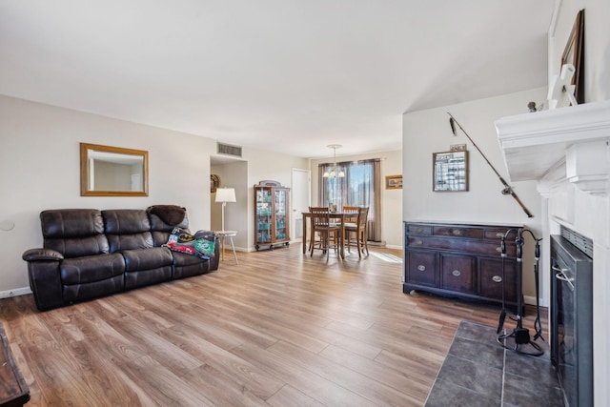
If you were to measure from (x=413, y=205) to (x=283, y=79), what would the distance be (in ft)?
7.62

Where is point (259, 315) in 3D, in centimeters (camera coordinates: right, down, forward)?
(-46, 112, 278)

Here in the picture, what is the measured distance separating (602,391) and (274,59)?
277 cm

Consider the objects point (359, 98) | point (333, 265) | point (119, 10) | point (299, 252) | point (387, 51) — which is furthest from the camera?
point (299, 252)

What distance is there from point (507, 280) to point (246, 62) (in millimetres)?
3364

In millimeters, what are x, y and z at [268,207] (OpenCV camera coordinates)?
(-877, 91, 6605)

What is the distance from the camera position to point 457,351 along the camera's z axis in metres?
2.07

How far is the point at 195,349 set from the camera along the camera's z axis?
2.13 m

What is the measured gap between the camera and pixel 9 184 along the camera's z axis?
333 cm

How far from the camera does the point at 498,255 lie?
287 centimetres

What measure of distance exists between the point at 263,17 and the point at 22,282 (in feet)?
14.0

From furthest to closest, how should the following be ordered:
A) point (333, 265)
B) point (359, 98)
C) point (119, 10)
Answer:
point (333, 265)
point (359, 98)
point (119, 10)

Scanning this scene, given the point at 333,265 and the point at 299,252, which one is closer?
the point at 333,265

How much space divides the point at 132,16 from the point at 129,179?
3058mm

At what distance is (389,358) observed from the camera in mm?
1992

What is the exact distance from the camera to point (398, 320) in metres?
2.64

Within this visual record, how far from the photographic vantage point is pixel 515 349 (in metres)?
2.06

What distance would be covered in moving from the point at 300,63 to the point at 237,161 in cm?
429

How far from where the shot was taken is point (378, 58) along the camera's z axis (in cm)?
247

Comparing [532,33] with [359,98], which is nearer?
[532,33]

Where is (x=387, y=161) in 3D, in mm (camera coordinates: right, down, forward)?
(2060, -1048, 6902)

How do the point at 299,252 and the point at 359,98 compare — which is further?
the point at 299,252

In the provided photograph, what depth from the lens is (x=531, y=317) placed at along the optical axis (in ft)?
9.03
